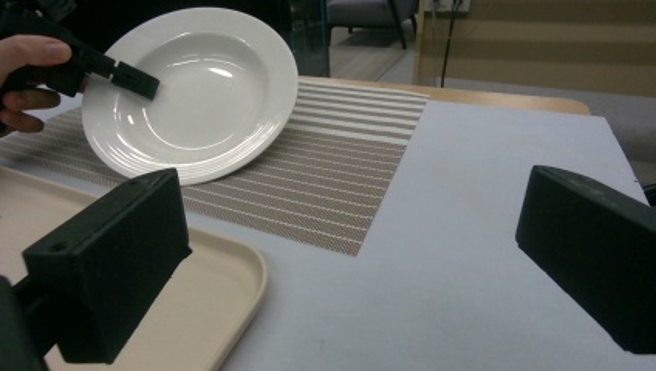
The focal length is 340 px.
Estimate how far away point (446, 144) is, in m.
0.327
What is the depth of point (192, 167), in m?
0.306
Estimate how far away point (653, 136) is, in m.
1.679
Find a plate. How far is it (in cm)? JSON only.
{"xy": [192, 88], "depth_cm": 35.6}
